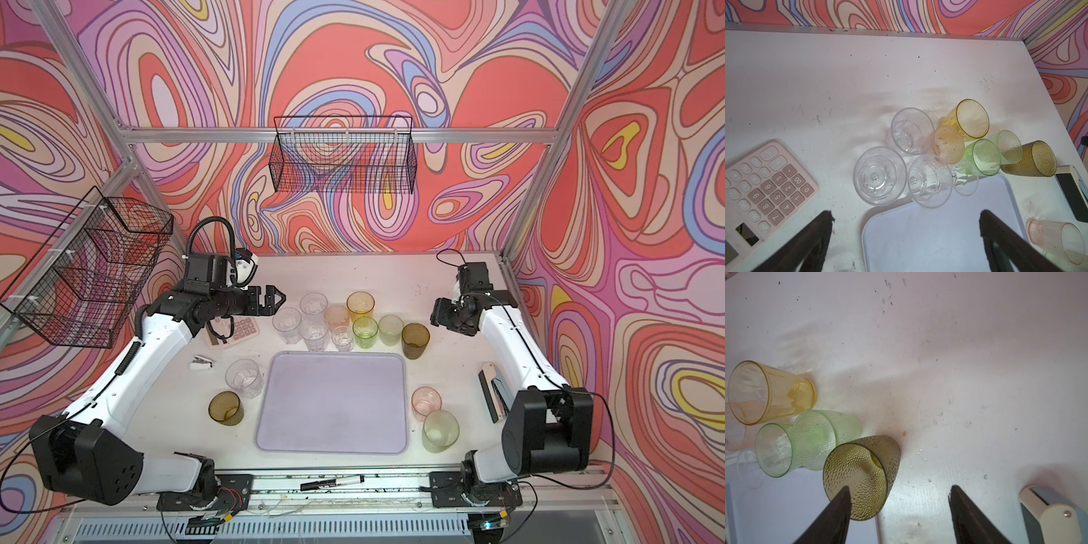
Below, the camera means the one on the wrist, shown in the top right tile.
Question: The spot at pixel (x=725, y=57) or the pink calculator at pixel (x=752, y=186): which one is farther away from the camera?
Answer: The spot at pixel (x=725, y=57).

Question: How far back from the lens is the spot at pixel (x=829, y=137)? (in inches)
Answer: 12.1 inches.

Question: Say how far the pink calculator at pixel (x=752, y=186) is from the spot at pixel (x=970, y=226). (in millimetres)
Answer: 418 millimetres.

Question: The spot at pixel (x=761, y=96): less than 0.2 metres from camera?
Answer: No.

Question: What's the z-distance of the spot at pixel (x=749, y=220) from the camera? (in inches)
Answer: 8.8 inches.

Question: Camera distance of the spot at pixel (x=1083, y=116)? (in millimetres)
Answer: 562 millimetres.

